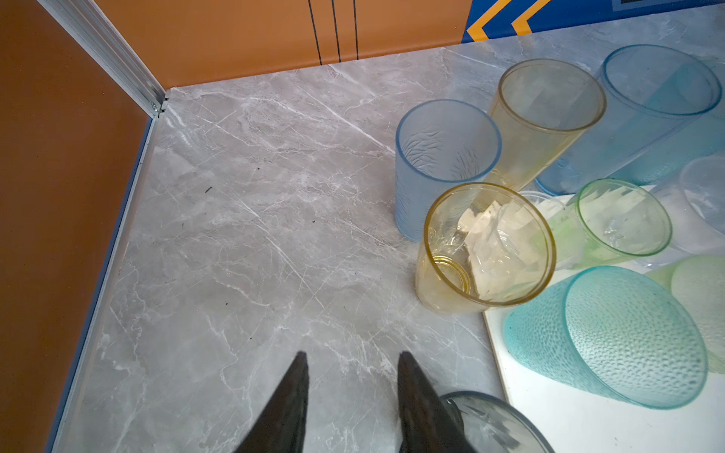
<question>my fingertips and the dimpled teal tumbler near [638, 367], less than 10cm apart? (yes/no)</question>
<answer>No</answer>
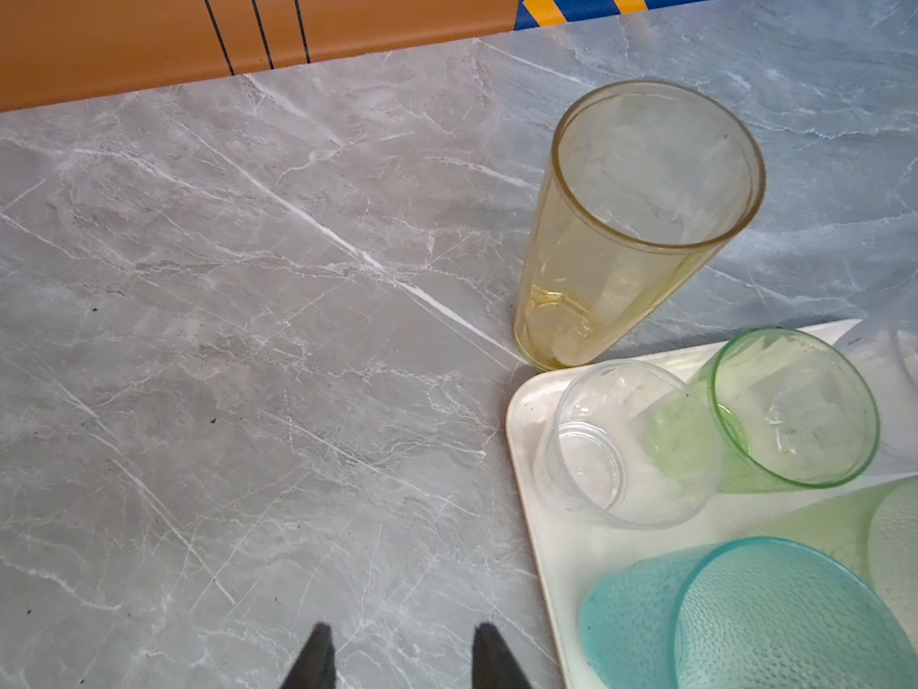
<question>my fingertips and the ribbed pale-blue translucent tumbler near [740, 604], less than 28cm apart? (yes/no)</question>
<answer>Yes</answer>
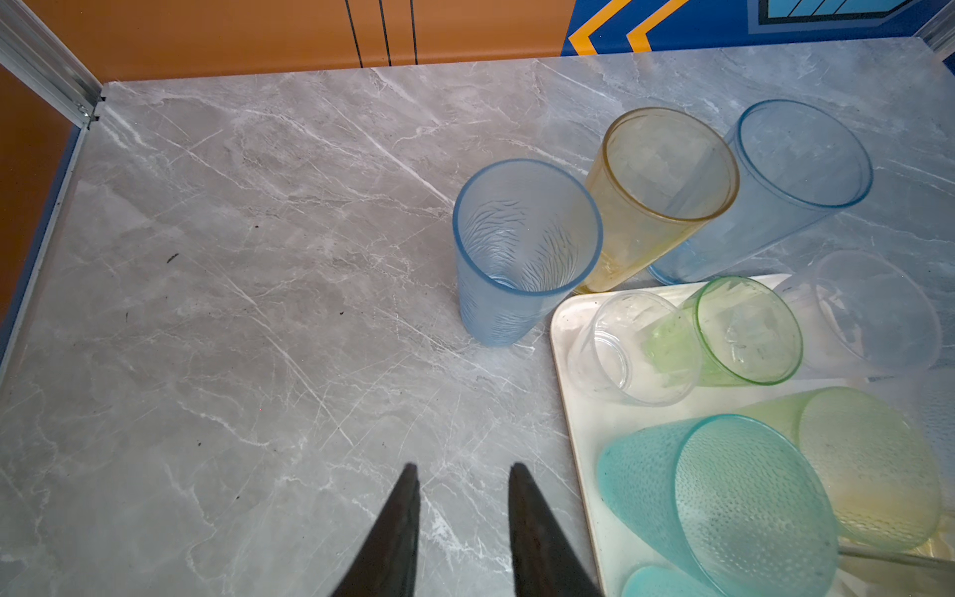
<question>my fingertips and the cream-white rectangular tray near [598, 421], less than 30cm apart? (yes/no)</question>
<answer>Yes</answer>
